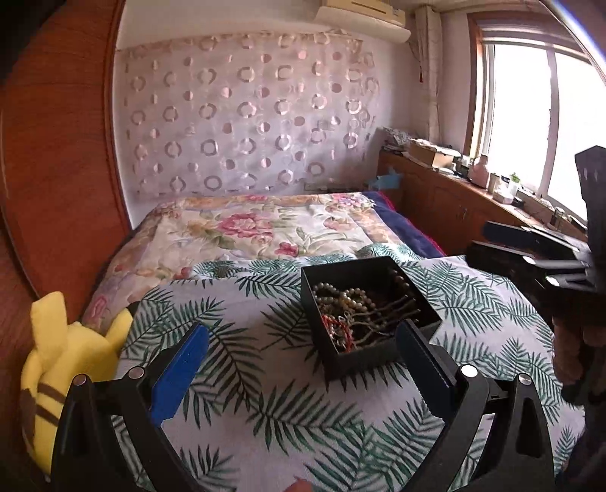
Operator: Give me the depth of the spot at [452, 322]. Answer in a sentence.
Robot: Relative to the camera, the spot at [452, 322] sits at a depth of 0.278m.
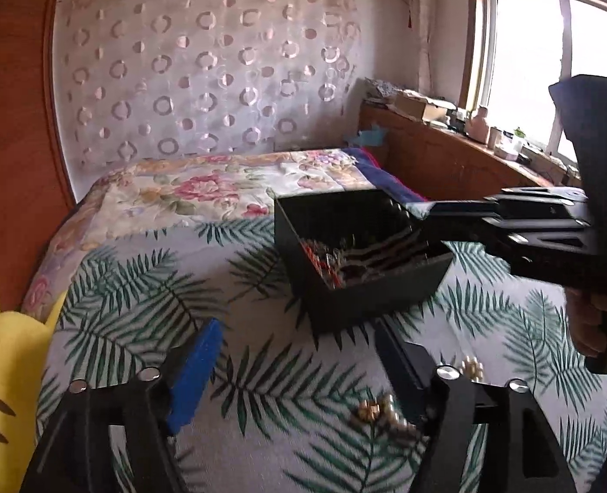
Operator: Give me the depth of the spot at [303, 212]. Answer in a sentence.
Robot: Relative to the camera, the spot at [303, 212] sits at a depth of 0.272m.
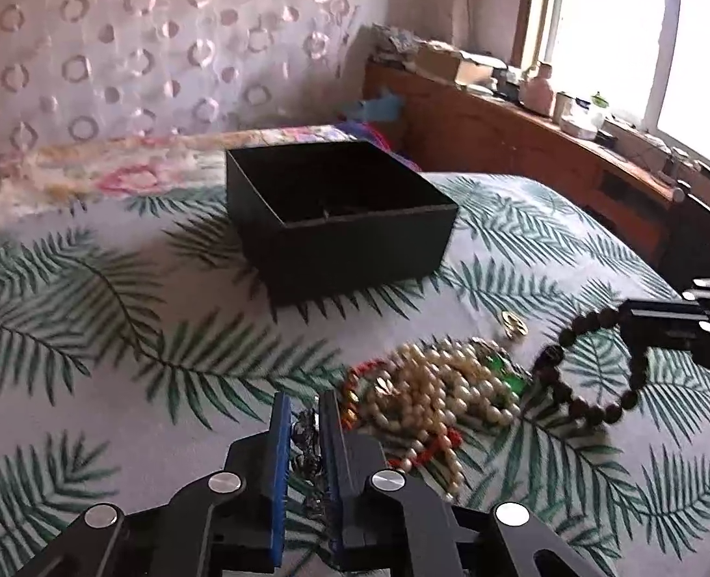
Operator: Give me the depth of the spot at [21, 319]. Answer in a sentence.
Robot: Relative to the camera, the spot at [21, 319] sits at a depth of 0.188m.
